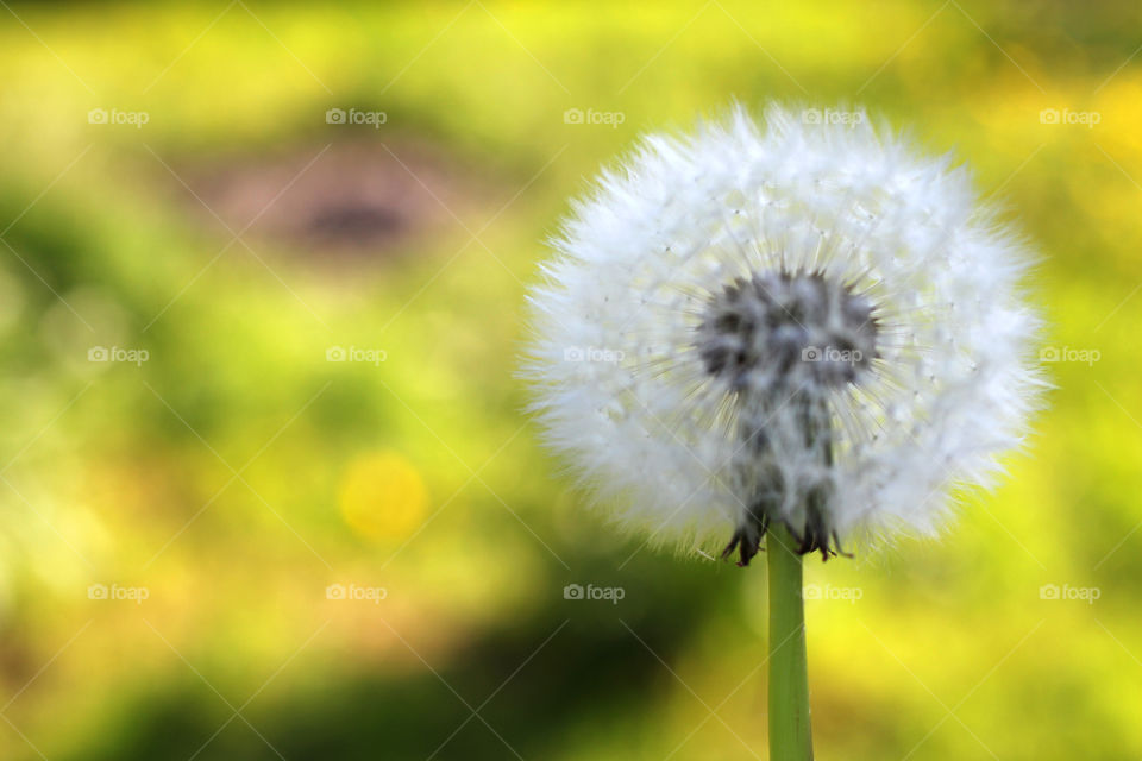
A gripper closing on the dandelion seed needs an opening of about four centimetres.
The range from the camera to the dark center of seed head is ten centimetres.
